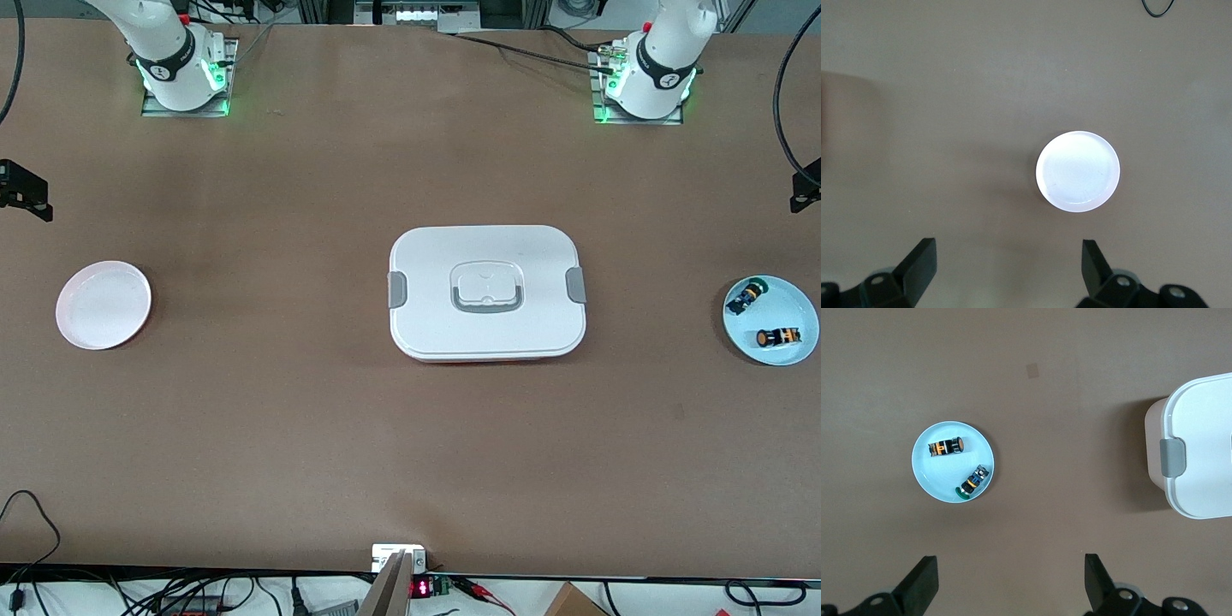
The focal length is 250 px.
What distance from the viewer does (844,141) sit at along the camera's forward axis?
1.872 feet

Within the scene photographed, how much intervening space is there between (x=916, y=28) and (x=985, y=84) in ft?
0.60

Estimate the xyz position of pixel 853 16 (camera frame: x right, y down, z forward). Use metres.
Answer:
(-0.370, -0.294, 0.522)

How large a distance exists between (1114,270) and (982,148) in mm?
435

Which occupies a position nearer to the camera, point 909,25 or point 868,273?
point 909,25

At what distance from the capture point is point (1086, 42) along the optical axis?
517 millimetres

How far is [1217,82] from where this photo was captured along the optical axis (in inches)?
20.61

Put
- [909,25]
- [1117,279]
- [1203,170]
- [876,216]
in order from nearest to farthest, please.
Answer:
1. [1117,279]
2. [909,25]
3. [1203,170]
4. [876,216]

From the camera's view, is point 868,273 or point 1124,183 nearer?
point 1124,183

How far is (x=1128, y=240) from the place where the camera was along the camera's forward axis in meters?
0.59

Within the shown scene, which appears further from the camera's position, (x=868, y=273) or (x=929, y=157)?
(x=868, y=273)

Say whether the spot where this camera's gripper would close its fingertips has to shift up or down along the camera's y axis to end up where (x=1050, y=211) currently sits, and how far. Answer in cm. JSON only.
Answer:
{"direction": "down", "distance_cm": 7.5}

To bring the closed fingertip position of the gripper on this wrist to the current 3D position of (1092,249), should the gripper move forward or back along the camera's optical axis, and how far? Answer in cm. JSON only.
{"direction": "back", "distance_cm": 3.2}

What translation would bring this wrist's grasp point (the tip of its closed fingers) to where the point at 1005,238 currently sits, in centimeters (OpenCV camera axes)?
(-4.4, 14.2, 43.7)

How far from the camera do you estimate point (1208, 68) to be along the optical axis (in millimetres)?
519

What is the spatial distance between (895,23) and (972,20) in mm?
166

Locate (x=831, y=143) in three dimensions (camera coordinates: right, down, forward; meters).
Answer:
(-0.457, -0.029, 0.572)

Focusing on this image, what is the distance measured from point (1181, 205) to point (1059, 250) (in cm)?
30.3

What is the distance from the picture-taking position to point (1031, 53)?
1.721ft

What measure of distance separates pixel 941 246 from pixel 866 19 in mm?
537

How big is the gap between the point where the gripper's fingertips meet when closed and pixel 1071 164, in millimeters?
413

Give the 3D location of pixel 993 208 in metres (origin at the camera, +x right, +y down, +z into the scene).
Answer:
(-0.081, 0.126, 0.589)

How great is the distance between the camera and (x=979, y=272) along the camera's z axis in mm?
619

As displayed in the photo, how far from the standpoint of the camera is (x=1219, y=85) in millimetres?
525

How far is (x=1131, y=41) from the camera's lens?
20.25 inches

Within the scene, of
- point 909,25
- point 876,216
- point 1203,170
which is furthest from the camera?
point 876,216

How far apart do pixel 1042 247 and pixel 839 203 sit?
1.657 ft
